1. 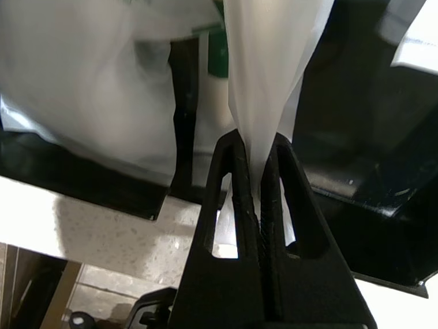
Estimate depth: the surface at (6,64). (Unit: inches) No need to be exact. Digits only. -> 5
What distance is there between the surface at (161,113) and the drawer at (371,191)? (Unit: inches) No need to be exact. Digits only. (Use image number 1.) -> 4
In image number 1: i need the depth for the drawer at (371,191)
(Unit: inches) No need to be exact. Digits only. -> 7
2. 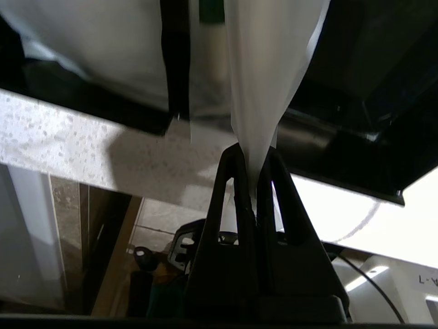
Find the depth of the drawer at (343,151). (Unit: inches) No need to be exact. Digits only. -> 6
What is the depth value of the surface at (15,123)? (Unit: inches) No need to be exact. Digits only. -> 8
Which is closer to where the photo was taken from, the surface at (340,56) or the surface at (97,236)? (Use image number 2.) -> surface at (340,56)
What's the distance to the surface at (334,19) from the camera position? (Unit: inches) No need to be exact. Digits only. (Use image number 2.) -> 5
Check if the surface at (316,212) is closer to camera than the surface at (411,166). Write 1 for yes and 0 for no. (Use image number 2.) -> 0
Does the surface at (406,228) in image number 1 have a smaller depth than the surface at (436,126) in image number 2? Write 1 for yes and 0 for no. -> 0
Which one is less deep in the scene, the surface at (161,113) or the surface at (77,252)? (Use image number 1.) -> surface at (161,113)
